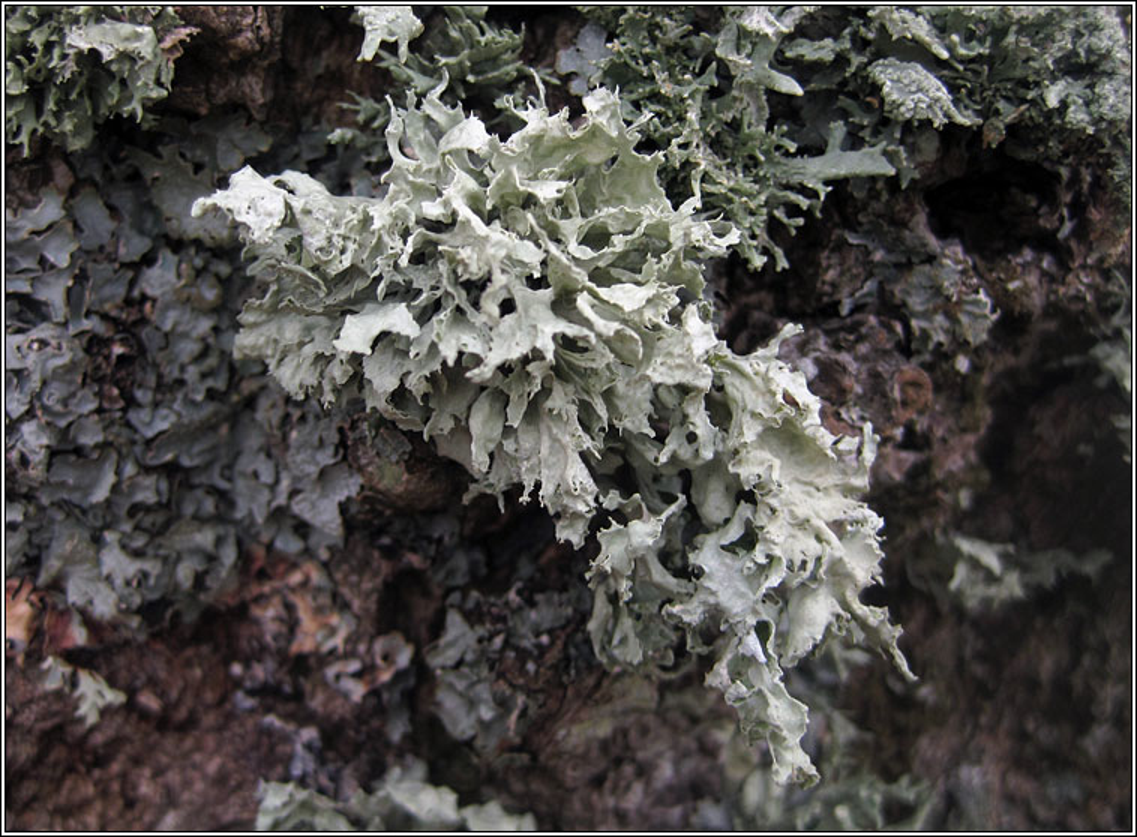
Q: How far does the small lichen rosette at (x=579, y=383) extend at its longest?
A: 60 mm
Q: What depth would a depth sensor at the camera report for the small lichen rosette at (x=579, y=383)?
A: 89 mm
